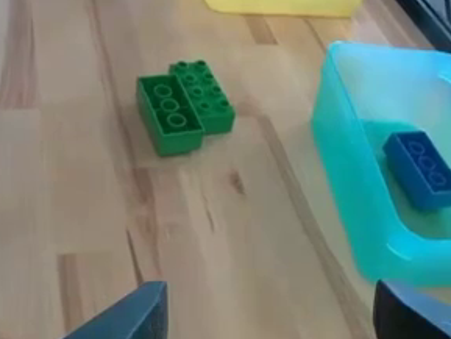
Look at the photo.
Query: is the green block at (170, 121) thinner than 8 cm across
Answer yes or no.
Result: Yes
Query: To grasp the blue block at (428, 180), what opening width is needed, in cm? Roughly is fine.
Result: 4 cm
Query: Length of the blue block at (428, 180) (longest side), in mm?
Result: 69 mm
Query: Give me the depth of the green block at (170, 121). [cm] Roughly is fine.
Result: 36 cm
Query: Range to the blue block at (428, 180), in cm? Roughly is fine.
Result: 38 cm
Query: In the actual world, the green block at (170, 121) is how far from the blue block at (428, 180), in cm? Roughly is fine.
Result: 19 cm
